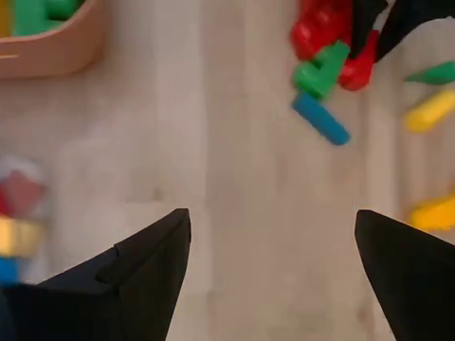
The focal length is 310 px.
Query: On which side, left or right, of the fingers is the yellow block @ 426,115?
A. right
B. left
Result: A
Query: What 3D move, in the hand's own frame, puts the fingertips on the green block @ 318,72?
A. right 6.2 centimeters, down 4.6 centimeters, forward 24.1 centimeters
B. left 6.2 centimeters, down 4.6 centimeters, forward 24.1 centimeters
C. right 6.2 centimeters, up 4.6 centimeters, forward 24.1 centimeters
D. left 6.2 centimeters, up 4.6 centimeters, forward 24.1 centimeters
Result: C
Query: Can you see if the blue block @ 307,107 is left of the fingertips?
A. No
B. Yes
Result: A
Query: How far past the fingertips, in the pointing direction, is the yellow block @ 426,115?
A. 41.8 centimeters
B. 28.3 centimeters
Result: B
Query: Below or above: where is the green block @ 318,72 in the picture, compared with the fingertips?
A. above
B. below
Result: A
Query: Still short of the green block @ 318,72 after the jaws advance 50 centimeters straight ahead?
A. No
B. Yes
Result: A
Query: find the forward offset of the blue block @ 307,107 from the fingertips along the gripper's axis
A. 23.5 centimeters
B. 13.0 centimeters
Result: A
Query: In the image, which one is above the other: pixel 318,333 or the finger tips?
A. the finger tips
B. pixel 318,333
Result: A
